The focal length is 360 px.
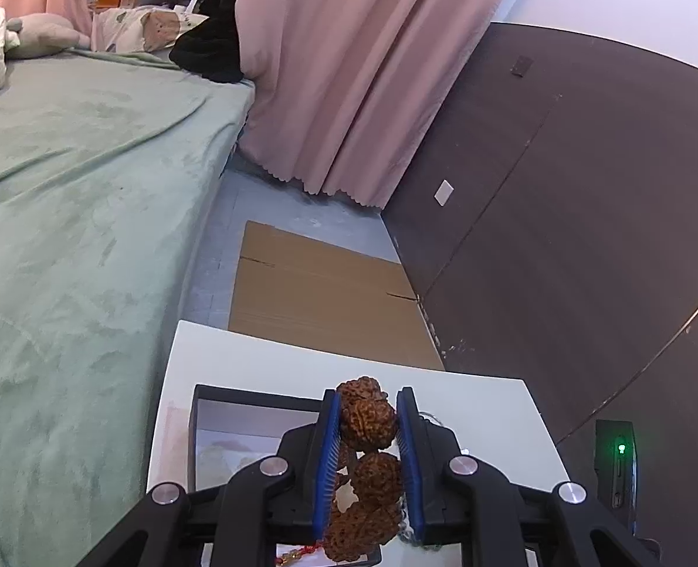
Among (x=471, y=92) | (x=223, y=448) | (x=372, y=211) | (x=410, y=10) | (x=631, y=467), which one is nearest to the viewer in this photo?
(x=631, y=467)

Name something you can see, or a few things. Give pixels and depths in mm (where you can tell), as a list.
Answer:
- dark wall panel (633, 255): 621 mm
- black box (252, 402): 226 mm
- brown knobbly-bead bracelet (365, 420)
- green blanket (47, 255)

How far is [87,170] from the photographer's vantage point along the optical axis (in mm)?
412

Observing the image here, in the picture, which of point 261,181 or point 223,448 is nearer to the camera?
point 223,448

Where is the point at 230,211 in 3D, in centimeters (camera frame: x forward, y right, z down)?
(135.7, -47.1, -28.8)

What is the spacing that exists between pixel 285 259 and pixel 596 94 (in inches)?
45.75

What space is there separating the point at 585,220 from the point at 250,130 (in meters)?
1.393

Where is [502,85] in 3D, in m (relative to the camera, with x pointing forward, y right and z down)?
(1.169, 0.587, -0.791)

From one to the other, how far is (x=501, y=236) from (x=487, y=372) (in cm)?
42.3

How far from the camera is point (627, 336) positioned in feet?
1.963

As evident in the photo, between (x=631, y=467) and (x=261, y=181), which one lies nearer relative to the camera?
(x=631, y=467)

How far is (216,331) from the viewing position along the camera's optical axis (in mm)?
318

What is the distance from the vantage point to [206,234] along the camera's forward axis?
1182 mm

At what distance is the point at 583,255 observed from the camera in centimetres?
75.8

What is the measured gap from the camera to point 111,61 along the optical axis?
93.8 cm

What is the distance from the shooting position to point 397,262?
1.588 metres

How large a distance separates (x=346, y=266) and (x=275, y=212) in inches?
15.76

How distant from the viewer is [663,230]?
0.555 metres
